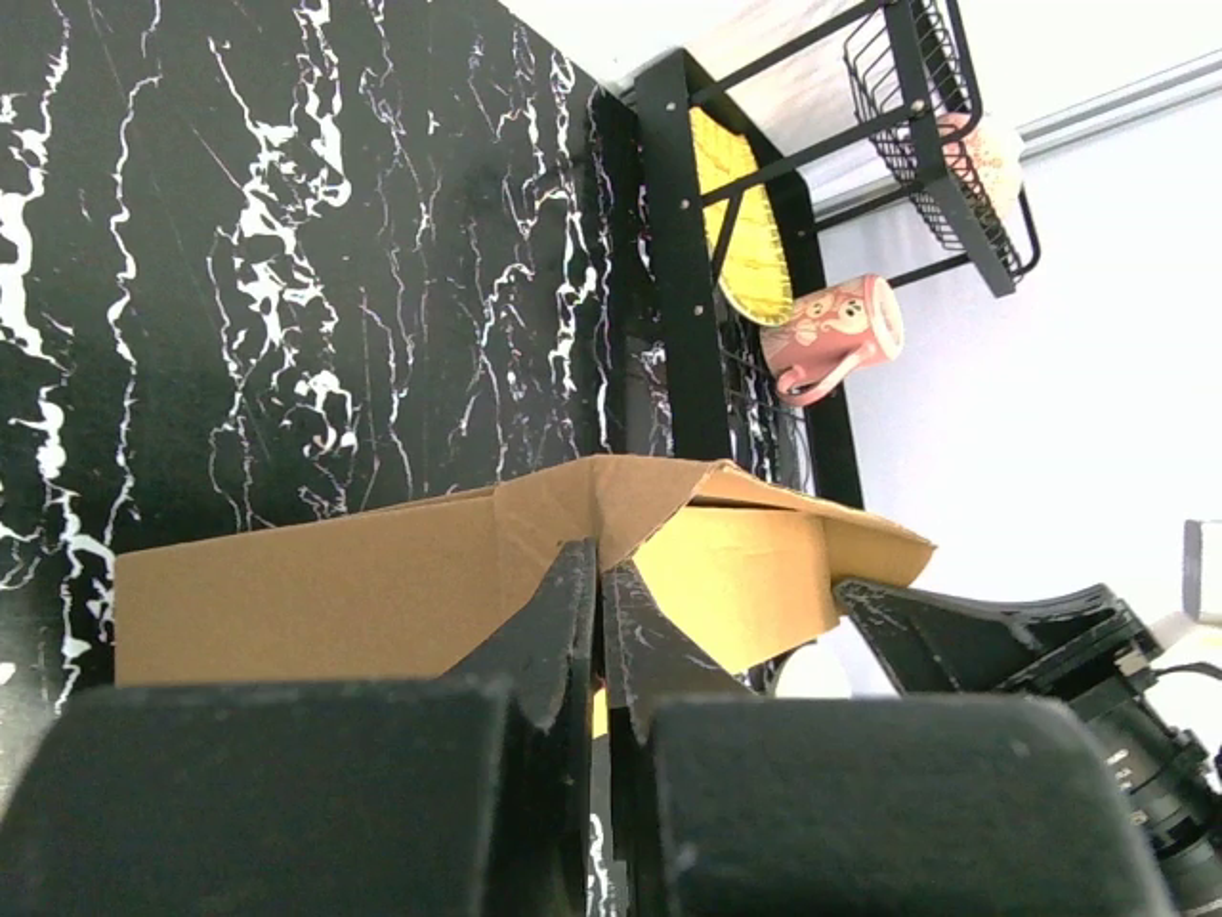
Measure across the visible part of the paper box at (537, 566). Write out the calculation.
Real span ~ 33.5 cm
Opposite edges: (117, 576), (926, 558)
Span in the image = sqrt((926 - 117)**2 + (576 - 558)**2) = 809 px
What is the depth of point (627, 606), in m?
0.106
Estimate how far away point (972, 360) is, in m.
0.773
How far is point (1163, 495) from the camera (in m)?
0.666
